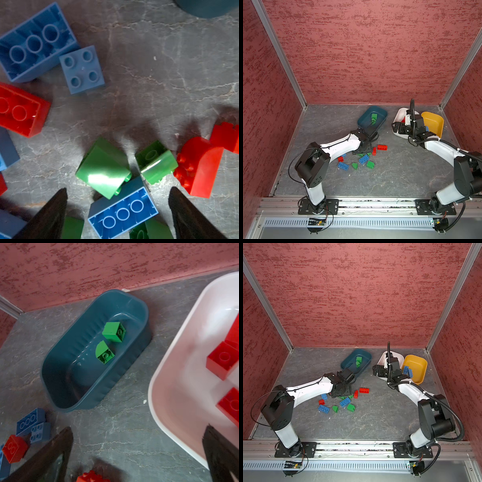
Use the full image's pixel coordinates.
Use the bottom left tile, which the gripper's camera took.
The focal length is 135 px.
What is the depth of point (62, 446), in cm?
8.4
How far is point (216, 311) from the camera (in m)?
0.247
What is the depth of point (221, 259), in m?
0.305
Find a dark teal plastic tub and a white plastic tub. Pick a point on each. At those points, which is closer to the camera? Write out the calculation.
Dark teal plastic tub: at (62, 377), depth ≈ 32.3 cm
White plastic tub: at (174, 347), depth ≈ 19.6 cm
Comparison: 19.6 < 32.3
Answer: white plastic tub
